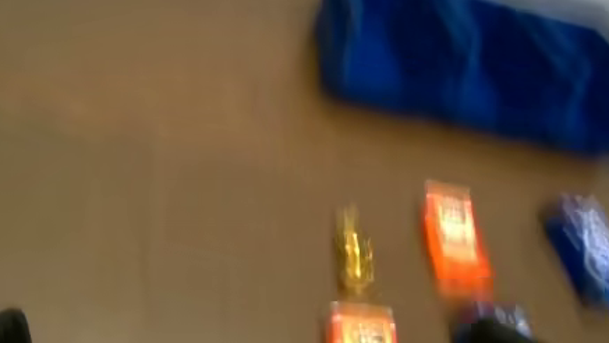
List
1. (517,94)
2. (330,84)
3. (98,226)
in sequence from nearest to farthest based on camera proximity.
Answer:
(98,226)
(330,84)
(517,94)

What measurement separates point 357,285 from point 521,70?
278mm

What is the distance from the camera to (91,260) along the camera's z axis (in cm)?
22.8

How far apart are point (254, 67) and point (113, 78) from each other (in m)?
0.118

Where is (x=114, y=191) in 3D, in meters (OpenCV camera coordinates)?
(-0.114, 0.012, 0.259)

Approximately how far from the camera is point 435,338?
276 millimetres

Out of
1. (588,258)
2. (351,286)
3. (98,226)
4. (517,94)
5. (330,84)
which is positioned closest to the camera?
(98,226)

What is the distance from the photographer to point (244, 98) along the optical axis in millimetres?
353

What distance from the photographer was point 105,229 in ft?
0.794

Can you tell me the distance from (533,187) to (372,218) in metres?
0.164

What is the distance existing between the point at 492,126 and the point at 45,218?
0.366 m

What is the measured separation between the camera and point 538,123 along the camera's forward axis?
42.0cm

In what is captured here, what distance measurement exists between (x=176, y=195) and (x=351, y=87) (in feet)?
0.571

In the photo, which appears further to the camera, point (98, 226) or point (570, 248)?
point (570, 248)

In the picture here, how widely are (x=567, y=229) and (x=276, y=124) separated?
22.0 centimetres

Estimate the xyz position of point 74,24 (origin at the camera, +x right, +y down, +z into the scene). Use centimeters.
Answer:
(-18.5, -11.9, 34.1)

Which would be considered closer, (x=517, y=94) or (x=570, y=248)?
(x=570, y=248)

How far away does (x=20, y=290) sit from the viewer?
20.5 cm

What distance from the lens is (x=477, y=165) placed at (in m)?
0.396

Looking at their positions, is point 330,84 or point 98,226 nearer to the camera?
point 98,226

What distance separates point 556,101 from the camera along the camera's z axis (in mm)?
426

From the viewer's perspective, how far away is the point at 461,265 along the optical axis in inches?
12.54

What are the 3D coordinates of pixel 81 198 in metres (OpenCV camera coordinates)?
(-0.130, 0.016, 0.248)
